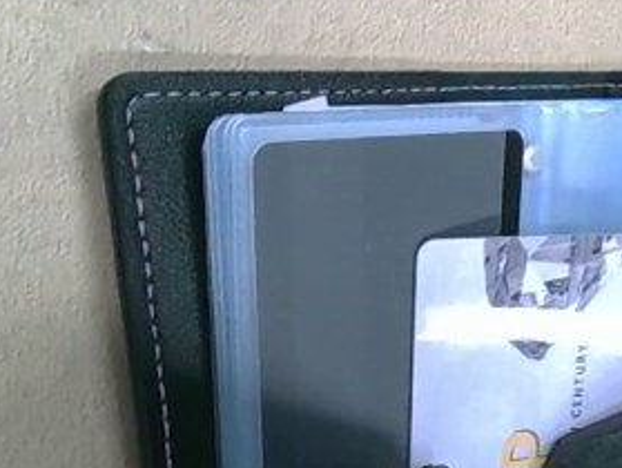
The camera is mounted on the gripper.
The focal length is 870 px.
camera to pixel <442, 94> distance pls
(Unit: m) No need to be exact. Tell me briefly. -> The range from the camera to pixel <442, 94> is 0.15 m.
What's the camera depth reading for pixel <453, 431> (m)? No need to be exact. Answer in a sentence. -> From the look of it, pixel <453, 431> is 0.15 m from the camera.
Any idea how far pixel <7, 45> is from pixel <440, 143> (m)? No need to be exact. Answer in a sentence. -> The real-world distance between pixel <7, 45> and pixel <440, 143> is approximately 0.06 m.
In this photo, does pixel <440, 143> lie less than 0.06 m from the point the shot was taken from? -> no
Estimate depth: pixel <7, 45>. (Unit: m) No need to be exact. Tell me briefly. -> Looking through the camera, pixel <7, 45> is about 0.12 m away.
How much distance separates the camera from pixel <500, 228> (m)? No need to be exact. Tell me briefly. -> The distance from the camera to pixel <500, 228> is 0.15 m.
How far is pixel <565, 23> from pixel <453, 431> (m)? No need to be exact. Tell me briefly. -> distance from pixel <565, 23> to pixel <453, 431> is roughly 0.08 m
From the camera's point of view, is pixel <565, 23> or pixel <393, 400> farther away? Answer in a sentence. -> Ranking pixel <393, 400> and pixel <565, 23> by depth, the farther comes out as pixel <565, 23>.
